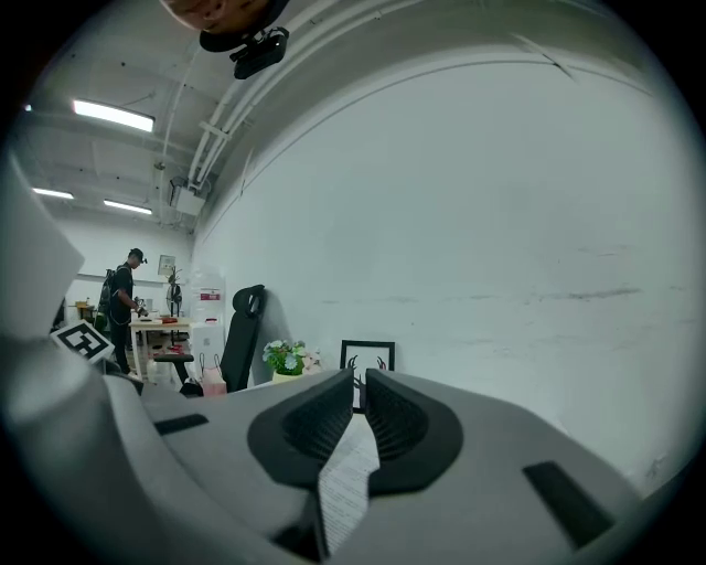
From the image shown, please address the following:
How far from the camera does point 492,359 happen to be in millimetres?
313

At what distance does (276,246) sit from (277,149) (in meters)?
0.928

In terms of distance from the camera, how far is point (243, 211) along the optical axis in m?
1.230

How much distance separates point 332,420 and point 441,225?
0.477 metres

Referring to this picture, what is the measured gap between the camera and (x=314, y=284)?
0.645 m

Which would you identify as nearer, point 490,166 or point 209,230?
point 490,166

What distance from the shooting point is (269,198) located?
96.3 centimetres

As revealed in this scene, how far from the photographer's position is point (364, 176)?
563 mm

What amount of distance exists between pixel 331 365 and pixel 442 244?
535mm

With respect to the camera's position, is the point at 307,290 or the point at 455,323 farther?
the point at 307,290

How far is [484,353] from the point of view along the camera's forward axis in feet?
1.069

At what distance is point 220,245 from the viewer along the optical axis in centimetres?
156.7

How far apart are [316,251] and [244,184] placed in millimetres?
1481

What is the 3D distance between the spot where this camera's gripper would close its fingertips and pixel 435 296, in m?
0.368

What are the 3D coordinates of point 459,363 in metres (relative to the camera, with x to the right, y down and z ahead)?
(0.258, 0.192, 0.355)

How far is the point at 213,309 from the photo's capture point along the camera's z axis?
1.211 metres

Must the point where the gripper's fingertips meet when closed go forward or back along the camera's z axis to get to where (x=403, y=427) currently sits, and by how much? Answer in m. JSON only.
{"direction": "back", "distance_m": 0.042}

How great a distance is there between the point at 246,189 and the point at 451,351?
6.293 ft

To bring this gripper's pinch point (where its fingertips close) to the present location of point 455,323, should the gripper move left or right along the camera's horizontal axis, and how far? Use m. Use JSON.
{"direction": "right", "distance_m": 0.252}

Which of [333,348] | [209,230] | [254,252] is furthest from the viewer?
[209,230]

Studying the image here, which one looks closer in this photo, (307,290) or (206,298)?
(307,290)

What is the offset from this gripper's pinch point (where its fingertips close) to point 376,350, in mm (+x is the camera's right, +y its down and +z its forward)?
(65, 126, 342)

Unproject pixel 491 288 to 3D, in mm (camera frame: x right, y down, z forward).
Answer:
(322, 5, 333)

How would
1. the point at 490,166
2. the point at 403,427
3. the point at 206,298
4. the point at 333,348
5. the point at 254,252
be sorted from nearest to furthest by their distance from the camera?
the point at 403,427
the point at 490,166
the point at 333,348
the point at 254,252
the point at 206,298

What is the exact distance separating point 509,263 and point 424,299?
23.3 centimetres

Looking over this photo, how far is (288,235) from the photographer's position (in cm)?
78.0

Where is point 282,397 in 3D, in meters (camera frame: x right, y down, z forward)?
(-0.034, 0.052, 0.065)
